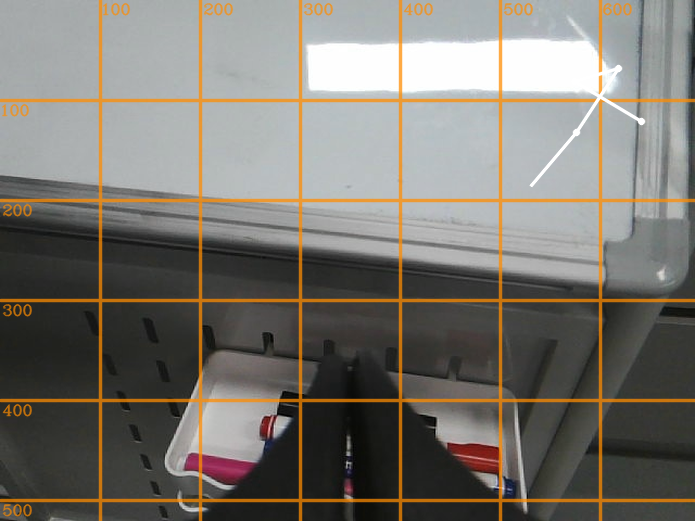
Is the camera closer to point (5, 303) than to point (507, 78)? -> No.
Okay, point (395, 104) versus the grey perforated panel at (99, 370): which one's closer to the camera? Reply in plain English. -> Measured from the camera, the closer of point (395, 104) and the grey perforated panel at (99, 370) is point (395, 104).
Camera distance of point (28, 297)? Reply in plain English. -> The distance from the camera to point (28, 297) comes out to 33.6 centimetres.
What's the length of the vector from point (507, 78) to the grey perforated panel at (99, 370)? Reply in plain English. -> Between point (507, 78) and the grey perforated panel at (99, 370), the distance is 33.3 centimetres.
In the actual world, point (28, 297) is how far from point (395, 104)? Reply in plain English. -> Between point (28, 297) and point (395, 104), the distance is 26.2 centimetres.
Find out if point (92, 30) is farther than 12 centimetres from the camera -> Yes.
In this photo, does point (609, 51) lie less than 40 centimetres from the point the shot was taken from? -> Yes.
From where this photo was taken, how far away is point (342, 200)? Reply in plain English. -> The photo places point (342, 200) at a depth of 22.6 centimetres.
